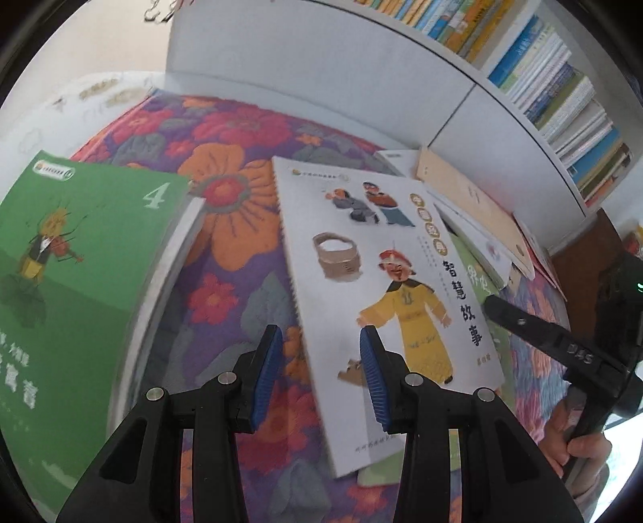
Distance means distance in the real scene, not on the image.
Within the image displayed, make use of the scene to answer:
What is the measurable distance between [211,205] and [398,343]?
0.151 metres

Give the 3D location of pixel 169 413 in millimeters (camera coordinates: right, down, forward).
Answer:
(-47, 46, 58)

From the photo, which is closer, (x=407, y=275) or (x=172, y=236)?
(x=172, y=236)

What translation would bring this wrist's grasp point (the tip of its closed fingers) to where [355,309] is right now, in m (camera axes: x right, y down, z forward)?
(0.022, -0.010, 0.013)

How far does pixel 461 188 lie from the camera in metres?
0.297

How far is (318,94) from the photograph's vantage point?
0.319 metres

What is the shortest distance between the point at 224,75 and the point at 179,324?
1.307 feet

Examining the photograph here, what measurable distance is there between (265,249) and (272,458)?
0.121 meters

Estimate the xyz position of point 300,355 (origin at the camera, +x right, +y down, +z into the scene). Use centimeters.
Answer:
(-1.0, 4.7, 12.7)

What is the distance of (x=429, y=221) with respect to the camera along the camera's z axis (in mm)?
221

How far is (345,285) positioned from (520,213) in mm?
533

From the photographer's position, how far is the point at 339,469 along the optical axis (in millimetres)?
92

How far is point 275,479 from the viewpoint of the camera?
0.087 m

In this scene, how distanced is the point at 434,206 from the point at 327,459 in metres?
0.256

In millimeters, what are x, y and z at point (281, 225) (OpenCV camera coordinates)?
(-24, -28, 159)

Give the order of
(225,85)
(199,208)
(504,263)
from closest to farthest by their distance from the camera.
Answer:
(199,208) < (504,263) < (225,85)

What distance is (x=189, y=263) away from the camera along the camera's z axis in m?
0.130

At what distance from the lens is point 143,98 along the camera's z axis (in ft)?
0.677

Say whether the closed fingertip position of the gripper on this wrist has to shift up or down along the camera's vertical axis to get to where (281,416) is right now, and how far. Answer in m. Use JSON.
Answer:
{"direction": "down", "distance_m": 0.039}

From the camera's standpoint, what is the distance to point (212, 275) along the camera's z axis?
132 millimetres

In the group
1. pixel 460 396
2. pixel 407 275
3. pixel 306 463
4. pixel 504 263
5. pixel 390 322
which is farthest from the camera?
pixel 504 263

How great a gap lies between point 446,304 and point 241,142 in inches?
8.76

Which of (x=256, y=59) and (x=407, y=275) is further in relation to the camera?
(x=256, y=59)

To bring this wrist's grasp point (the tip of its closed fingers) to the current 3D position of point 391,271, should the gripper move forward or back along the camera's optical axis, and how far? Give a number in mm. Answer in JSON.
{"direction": "forward", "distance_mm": 39}

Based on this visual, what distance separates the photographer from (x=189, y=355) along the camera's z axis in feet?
0.345

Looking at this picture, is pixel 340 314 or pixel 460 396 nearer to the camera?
pixel 460 396

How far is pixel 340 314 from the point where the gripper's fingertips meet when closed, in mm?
18
